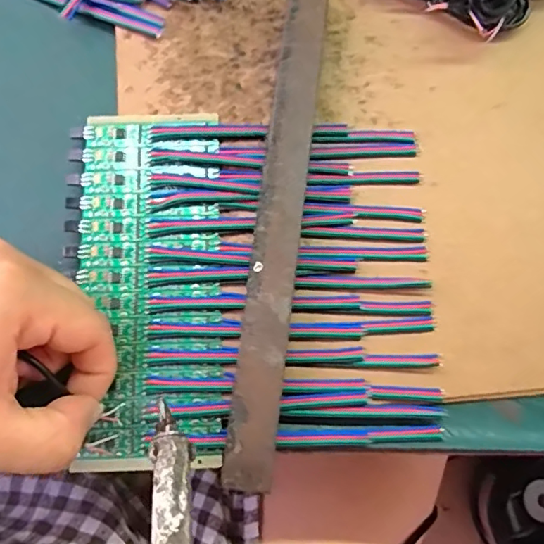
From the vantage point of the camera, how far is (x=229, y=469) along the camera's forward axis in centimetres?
20.8

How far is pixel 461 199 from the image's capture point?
249 millimetres

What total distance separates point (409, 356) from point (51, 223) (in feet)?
0.586

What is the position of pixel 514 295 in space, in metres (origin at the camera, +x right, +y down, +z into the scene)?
(0.110, 0.011, 0.237)

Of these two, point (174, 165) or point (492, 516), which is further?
point (492, 516)

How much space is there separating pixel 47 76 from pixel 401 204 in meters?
0.192

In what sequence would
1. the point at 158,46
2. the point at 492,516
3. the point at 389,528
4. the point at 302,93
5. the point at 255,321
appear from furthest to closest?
the point at 492,516 > the point at 389,528 > the point at 158,46 > the point at 302,93 > the point at 255,321

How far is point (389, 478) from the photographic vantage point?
38.3cm

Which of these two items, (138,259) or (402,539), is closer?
(138,259)

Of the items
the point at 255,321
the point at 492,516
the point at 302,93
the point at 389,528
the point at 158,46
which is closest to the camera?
the point at 255,321

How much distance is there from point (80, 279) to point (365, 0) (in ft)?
0.664

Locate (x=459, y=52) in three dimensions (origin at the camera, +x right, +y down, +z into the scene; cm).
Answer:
(9.6, -11.2, 26.6)

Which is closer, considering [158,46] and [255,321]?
[255,321]

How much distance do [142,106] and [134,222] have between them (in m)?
0.060

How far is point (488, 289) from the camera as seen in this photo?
0.238m

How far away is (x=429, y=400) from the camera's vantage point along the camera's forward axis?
0.754 ft

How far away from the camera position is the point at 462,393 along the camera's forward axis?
0.756 ft

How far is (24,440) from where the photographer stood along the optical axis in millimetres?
179

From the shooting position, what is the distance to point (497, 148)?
0.833 ft

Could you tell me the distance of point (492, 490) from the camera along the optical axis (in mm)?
885

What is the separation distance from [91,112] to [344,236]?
0.462 feet

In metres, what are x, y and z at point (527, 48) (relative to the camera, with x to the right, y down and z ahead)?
(0.130, -0.114, 0.265)

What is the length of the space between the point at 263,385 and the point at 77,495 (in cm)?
20.4
